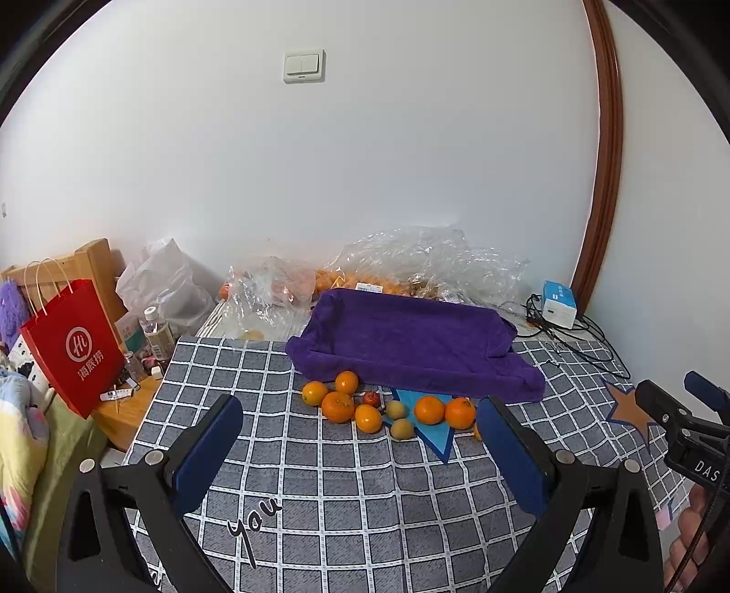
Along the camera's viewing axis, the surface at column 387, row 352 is 0.438 m out.
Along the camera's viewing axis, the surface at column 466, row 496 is 0.239 m out.
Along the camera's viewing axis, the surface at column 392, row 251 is 0.589 m out.
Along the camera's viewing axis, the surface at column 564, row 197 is 0.533 m out.
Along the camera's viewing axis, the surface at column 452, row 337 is 0.480 m out.
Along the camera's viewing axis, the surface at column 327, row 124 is 0.480 m out.
